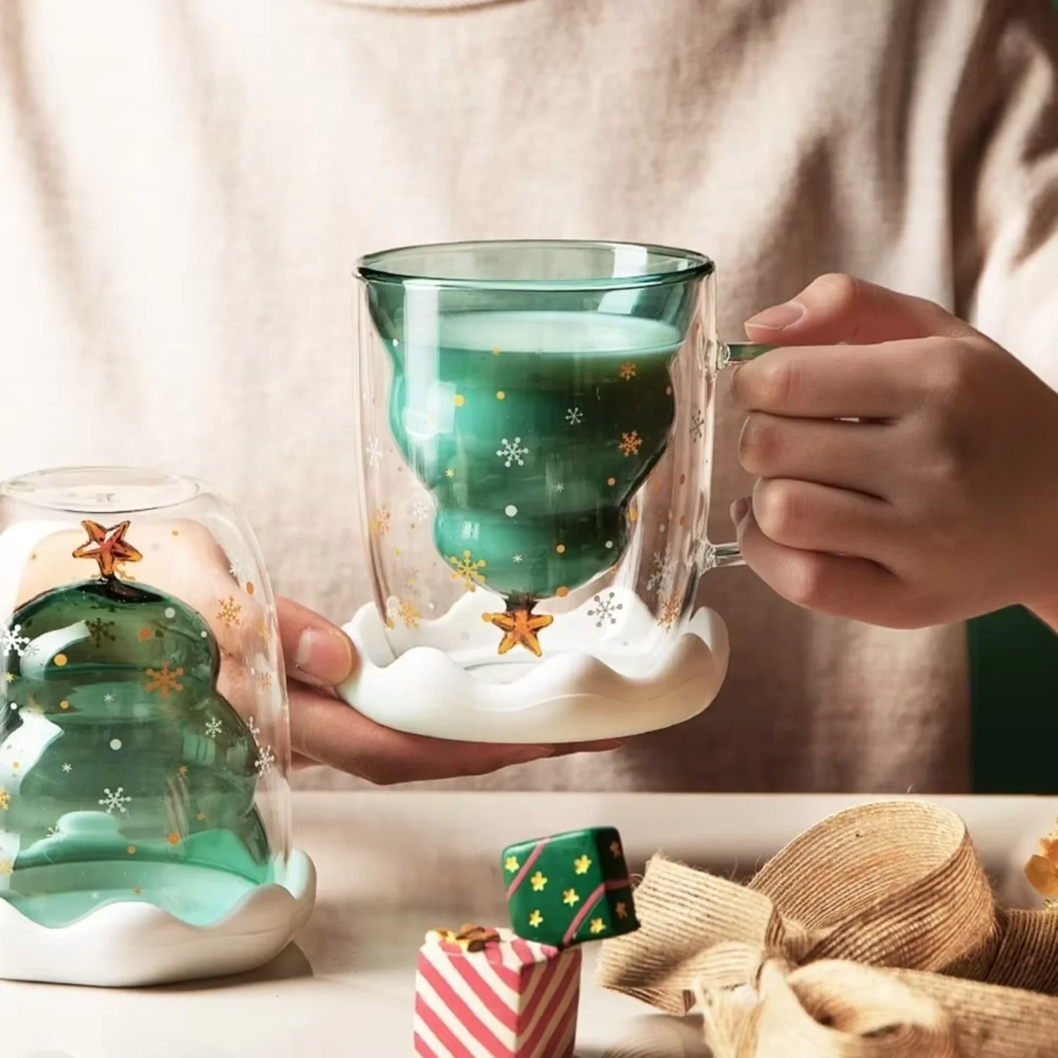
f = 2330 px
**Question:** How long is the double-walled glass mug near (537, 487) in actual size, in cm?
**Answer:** 12.3

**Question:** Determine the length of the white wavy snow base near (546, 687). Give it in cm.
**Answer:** 9.6

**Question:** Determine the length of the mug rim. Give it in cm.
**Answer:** 8.8

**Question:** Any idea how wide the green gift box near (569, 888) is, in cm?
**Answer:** 2.6

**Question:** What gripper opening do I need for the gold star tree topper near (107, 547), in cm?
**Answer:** 1.4

